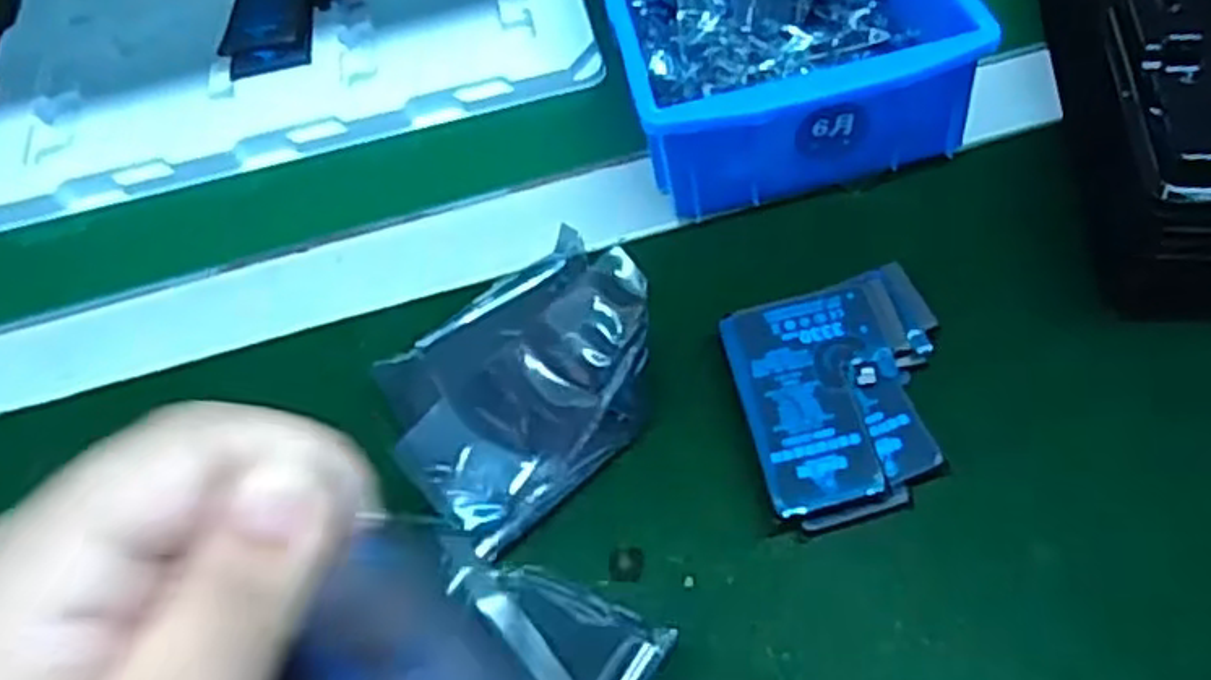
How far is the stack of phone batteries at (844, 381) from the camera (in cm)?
33.3
